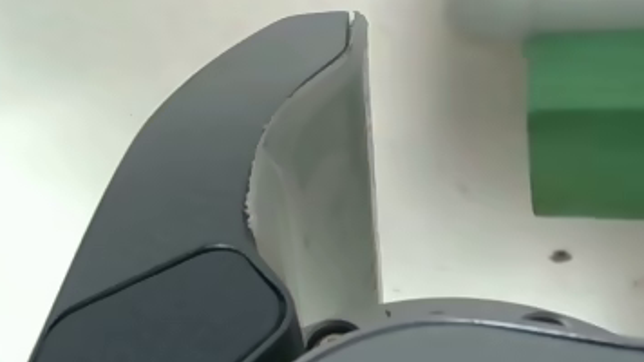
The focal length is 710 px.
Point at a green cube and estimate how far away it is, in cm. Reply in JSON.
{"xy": [606, 91], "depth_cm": 18.4}
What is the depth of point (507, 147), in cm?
24.5
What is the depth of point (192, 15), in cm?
24.1
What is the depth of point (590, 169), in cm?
18.9
